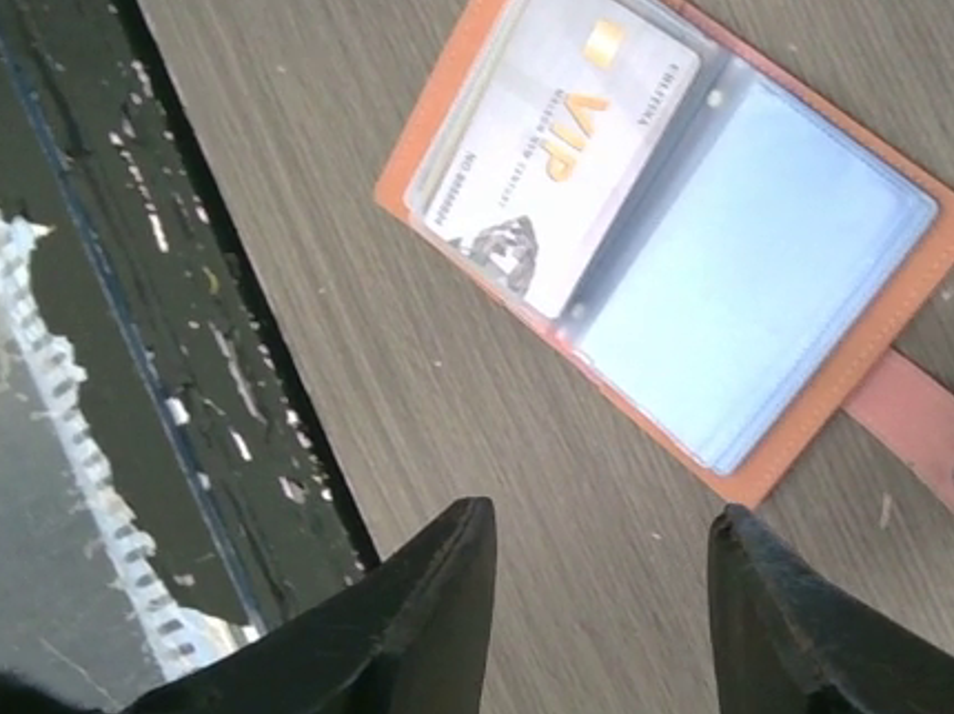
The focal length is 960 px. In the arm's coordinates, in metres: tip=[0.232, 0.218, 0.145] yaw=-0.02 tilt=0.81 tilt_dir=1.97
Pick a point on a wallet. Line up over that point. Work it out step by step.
Wallet: pixel (699, 229)
Spot straight below the gripper: (780, 411)
Offset right in the image: about -0.024 m
Offset up in the image: about 0.050 m
Image right, in the arm's axes = (cos(yaw), sin(yaw)) = (cos(-0.02), sin(-0.02)) = (1.000, -0.020)
Image up, in the arm's axes = (-sin(yaw), cos(yaw)) = (0.020, 1.000)
Move = offset right * image right + offset up * image up = -0.024 * (1.000, -0.020) + 0.050 * (0.020, 1.000) = (-0.023, 0.050) m
New position = tip + move = (0.232, 0.218) + (-0.023, 0.050) = (0.209, 0.268) m
Length of the move = sqrt((-0.023)^2 + 0.050^2) = 0.055 m
Already lined up (within 0.02 m)? 0.055 >= 0.02, so no
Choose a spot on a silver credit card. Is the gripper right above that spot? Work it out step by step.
Silver credit card: pixel (589, 78)
Spot straight below the gripper: (780, 411)
Offset right in the image: about -0.054 m
Offset up in the image: about 0.091 m
Image right, in the arm's axes = (cos(yaw), sin(yaw)) = (cos(-0.02), sin(-0.02)) = (1.000, -0.020)
Image up, in the arm's axes = (-sin(yaw), cos(yaw)) = (0.020, 1.000)
Move = offset right * image right + offset up * image up = -0.054 * (1.000, -0.020) + 0.091 * (0.020, 1.000) = (-0.052, 0.092) m
New position = tip + move = (0.232, 0.218) + (-0.052, 0.092) = (0.180, 0.310) m
Length of the move = sqrt((-0.052)^2 + 0.092^2) = 0.106 m
Lined up (within 0.02 m)? 0.106 >= 0.02, so no
